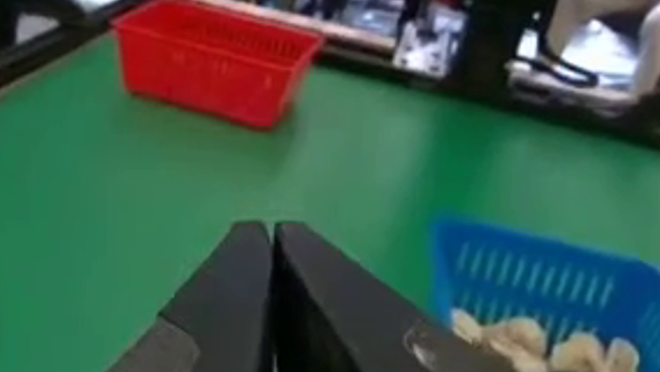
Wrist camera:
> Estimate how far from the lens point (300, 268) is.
89 millimetres
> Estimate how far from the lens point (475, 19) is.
729 millimetres
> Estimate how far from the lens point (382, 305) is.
80 millimetres
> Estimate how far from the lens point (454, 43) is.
751 millimetres
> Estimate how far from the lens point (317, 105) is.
652 millimetres
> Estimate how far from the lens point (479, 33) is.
731 millimetres
